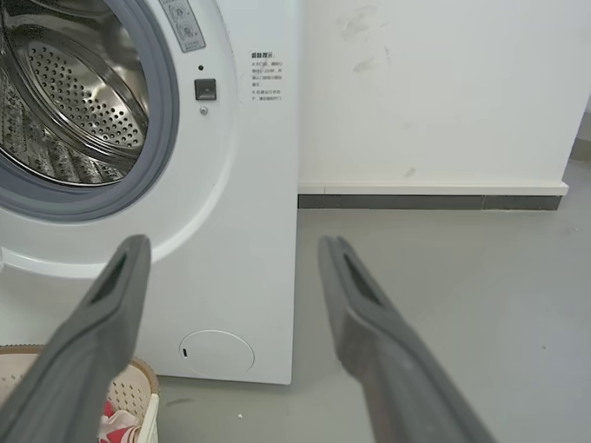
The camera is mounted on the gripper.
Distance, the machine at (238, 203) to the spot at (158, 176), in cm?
10.5cm

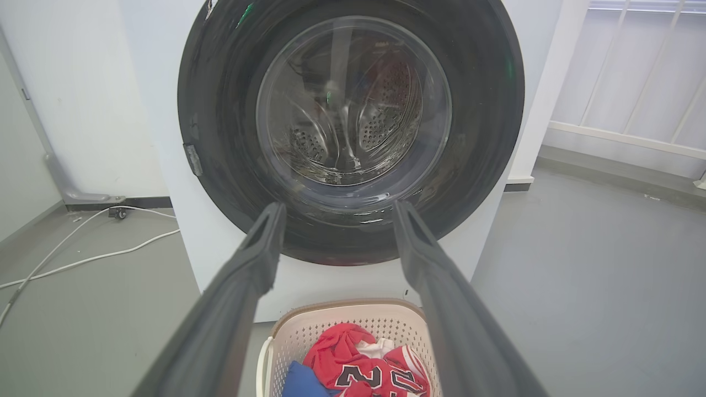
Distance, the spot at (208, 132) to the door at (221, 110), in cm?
3.6cm

